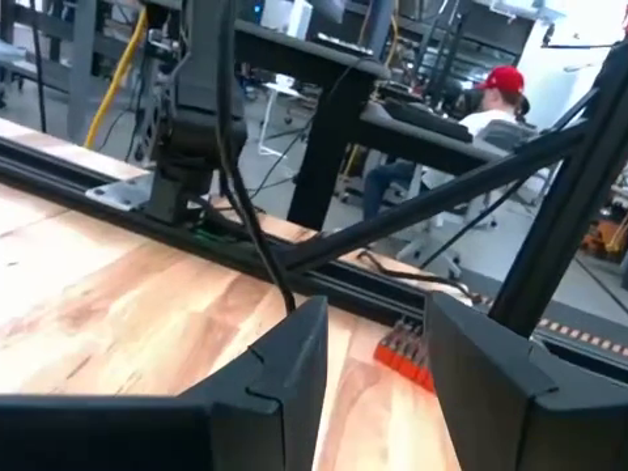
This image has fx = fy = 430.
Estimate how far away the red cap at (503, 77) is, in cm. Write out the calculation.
True size ≈ 17.4 cm
Edge pixels: (488, 76), (523, 80)
Size in pixels = √((523 − 488)² + (80 − 76)²) = 35 px
Distance from the camera = focal length × true size / size in pixels = 430 × 17.4 / 35 = 213.8 cm
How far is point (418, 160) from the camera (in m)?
0.805
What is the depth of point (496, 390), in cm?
7.1
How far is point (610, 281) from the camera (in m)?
3.679
